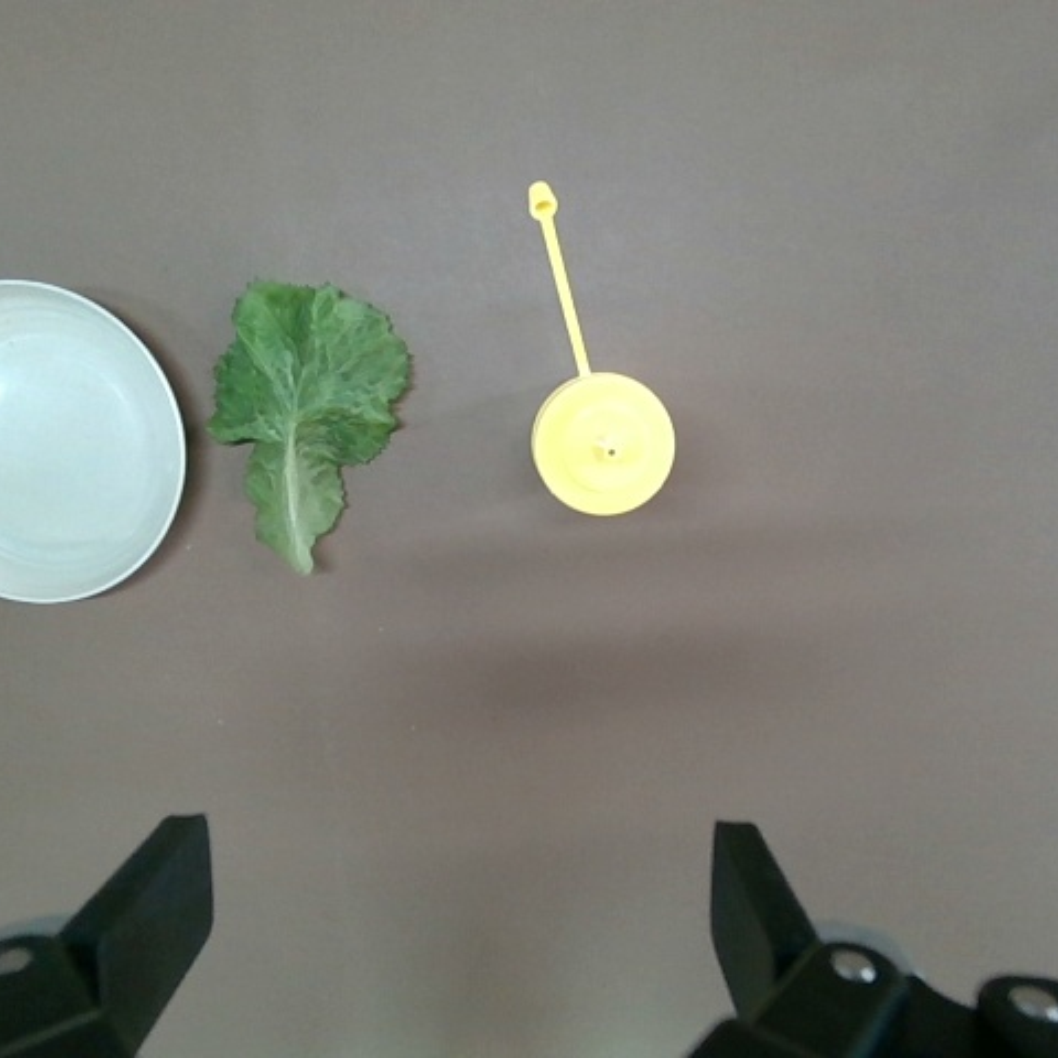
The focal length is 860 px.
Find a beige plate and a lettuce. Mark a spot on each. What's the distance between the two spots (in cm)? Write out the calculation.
Beige plate: pixel (27, 437), depth ≈ 54.1 cm
Lettuce: pixel (305, 406), depth ≈ 51.8 cm
Difference in the image plane ≈ 18.5 cm
Depth difference = 54.1 - 51.8 = 2.3 cm
Straight-line distance = √(difference in the image plane² + depth difference²) = √(18.5² + 2.3²) = 18.6 cm
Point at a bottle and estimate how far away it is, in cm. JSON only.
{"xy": [607, 441], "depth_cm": 36.0}
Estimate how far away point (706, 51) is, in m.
0.494
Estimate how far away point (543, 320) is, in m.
0.523
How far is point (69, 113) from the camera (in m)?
0.512
